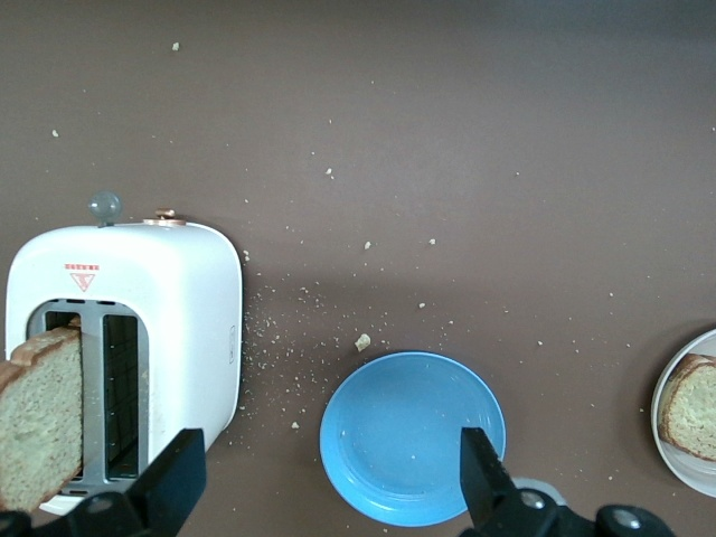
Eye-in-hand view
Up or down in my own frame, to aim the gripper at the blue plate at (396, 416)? Move the gripper down.
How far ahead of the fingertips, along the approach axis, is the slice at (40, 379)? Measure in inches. 4.3in along the approach axis.
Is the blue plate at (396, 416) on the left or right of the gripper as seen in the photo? Looks like right.
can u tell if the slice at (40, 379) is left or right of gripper Left.
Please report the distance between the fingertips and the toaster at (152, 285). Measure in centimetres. Around 20.1cm, I'd say.
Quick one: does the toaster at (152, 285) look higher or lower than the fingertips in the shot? In the shot, the toaster at (152, 285) appears higher than the fingertips.
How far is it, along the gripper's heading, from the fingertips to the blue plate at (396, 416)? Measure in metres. About 0.300m.
